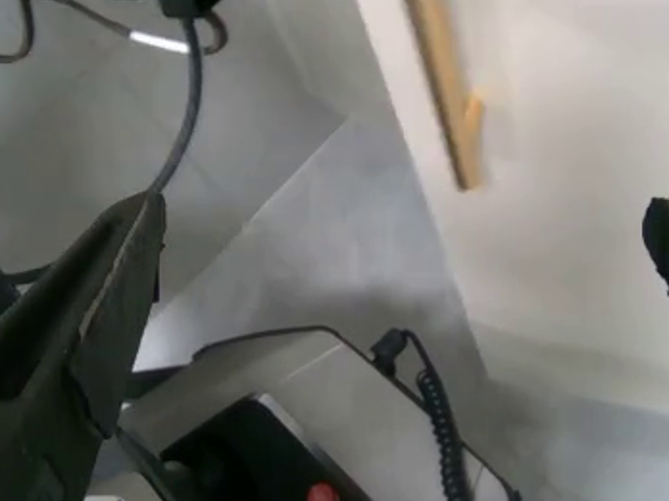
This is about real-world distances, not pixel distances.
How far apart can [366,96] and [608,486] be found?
0.54 metres

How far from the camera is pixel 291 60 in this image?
0.80 metres

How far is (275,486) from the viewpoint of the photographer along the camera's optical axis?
596 millimetres

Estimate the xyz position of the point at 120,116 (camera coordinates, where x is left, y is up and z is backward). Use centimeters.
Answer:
(25.5, 16.2, -76.6)

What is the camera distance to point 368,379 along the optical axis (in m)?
0.60

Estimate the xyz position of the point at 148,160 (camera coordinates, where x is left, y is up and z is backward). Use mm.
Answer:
(240, 118, -833)

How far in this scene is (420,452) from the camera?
0.56 meters

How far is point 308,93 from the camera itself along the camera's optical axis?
0.86m

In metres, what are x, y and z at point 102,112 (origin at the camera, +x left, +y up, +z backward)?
(0.269, 0.163, -0.749)

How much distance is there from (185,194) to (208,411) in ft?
1.18

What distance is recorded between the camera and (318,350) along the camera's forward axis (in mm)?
630

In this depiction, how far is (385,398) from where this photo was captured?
1.941 feet

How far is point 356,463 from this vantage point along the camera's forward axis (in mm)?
576

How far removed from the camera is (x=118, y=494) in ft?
1.39
